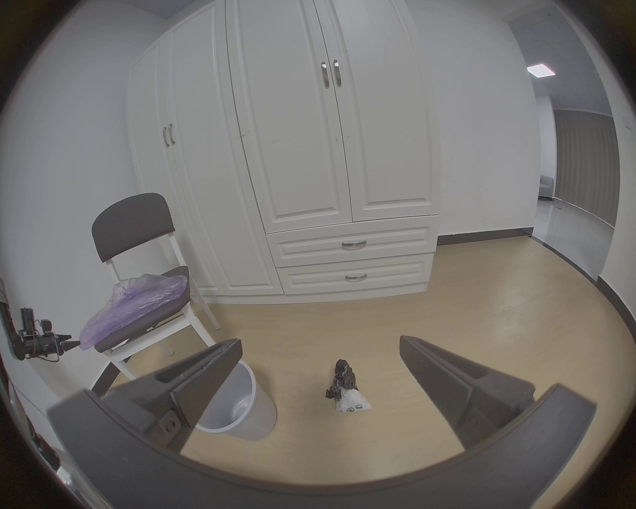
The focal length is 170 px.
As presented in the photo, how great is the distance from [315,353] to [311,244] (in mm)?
481

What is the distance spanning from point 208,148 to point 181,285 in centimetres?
60.4

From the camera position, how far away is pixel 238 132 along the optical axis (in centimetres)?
57.5

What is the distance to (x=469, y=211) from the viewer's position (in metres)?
1.153

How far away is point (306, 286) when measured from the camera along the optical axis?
90.5 cm

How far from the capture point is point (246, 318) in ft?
3.022

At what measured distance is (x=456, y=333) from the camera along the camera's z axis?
1.941 feet

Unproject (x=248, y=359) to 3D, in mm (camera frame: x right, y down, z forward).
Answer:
(-314, 475, 676)

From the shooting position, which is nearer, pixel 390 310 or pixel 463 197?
pixel 390 310

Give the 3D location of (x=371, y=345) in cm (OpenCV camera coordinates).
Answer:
(22.9, 38.3, 66.1)

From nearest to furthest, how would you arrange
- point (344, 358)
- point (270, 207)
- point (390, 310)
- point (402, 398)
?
point (402, 398) → point (344, 358) → point (270, 207) → point (390, 310)

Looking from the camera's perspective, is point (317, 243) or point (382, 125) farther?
point (317, 243)

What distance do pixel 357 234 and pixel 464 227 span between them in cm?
123.5

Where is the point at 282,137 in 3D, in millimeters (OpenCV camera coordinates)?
(-137, -458, 582)

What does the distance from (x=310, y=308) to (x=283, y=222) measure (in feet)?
1.619

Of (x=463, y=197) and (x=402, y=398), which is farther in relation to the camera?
(x=463, y=197)

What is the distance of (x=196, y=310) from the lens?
103.5cm

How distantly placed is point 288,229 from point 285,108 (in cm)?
49.9

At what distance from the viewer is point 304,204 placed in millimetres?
704

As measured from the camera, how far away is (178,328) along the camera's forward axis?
0.412 metres

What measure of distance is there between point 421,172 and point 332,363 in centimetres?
84.7

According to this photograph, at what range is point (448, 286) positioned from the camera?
0.855 meters

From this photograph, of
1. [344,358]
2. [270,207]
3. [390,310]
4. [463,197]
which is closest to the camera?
[344,358]
